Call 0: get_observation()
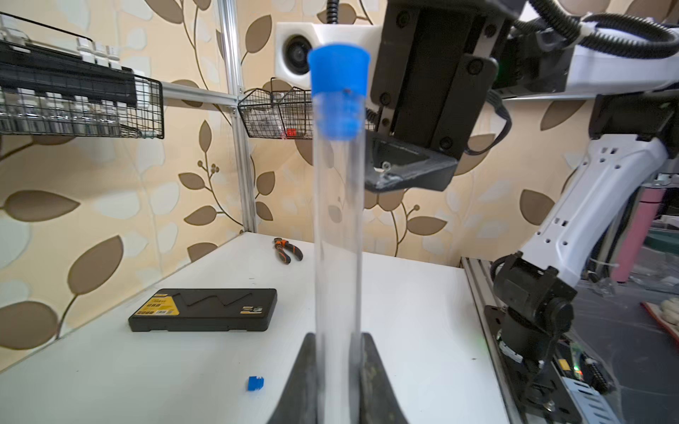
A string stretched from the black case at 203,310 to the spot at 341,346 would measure 46 cm.
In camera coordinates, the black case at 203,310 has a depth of 44 cm.
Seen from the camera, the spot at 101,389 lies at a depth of 33 cm.
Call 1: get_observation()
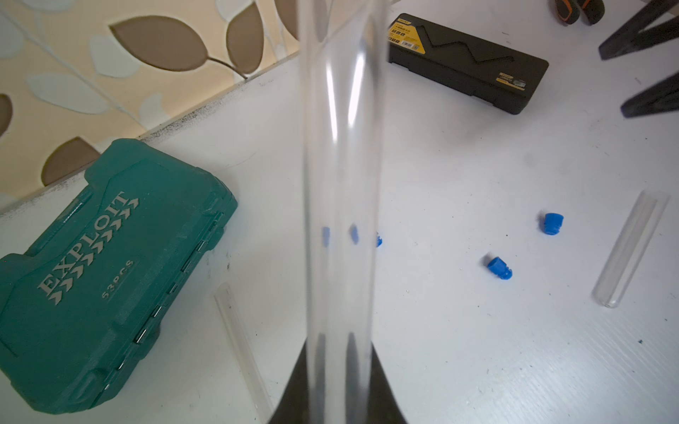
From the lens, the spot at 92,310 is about 23 cm away.
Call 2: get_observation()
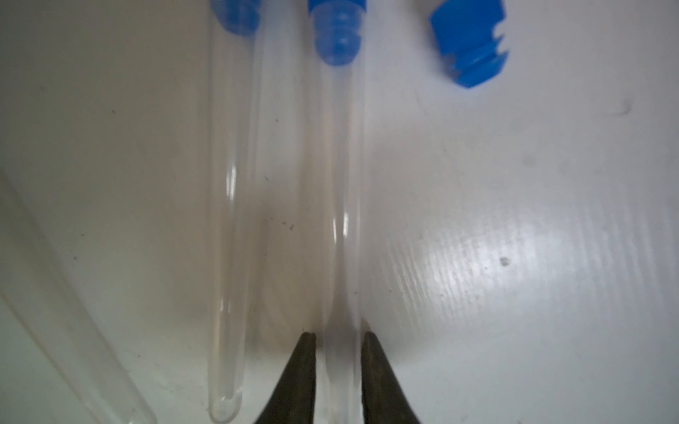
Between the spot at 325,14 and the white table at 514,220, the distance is 8 cm.
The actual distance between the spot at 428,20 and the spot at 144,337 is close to 16 cm.
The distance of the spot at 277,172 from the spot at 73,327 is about 12 cm.
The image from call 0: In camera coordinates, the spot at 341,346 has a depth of 7 cm.
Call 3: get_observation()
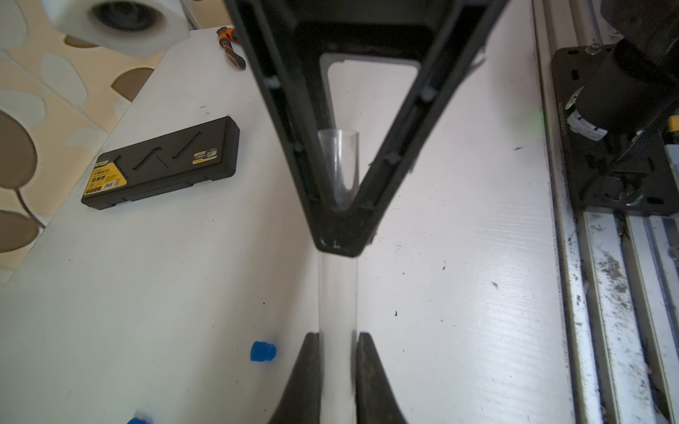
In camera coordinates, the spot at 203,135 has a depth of 35 cm.
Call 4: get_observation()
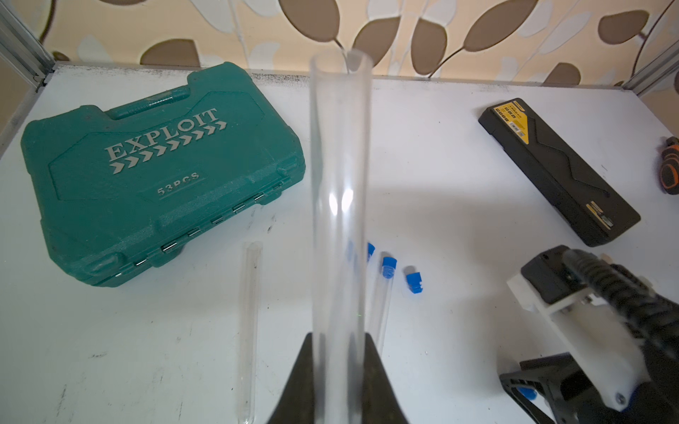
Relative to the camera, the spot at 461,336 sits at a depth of 26 cm.
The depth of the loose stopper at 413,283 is 27 cm.
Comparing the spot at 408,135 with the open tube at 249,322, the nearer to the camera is the open tube at 249,322.
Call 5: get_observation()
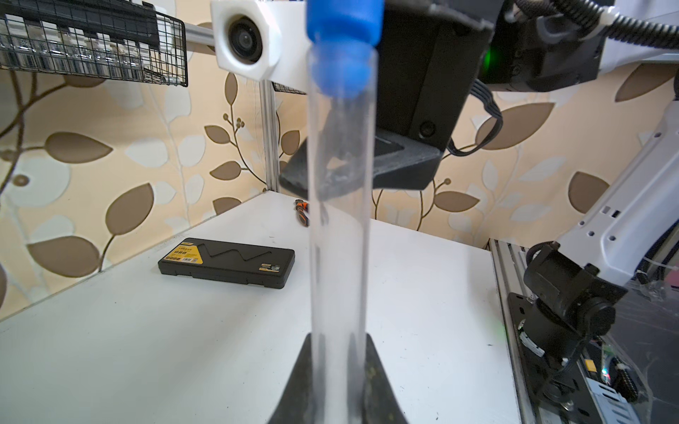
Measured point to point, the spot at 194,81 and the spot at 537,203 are 88 cm apart.
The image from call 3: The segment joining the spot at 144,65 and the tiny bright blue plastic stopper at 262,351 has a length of 64 cm.
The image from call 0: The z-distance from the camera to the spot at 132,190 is 53 cm.
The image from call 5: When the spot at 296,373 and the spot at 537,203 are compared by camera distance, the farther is the spot at 537,203.
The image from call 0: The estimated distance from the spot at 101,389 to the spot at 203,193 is 48 cm.
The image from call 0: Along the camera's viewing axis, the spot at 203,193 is 70 cm out.
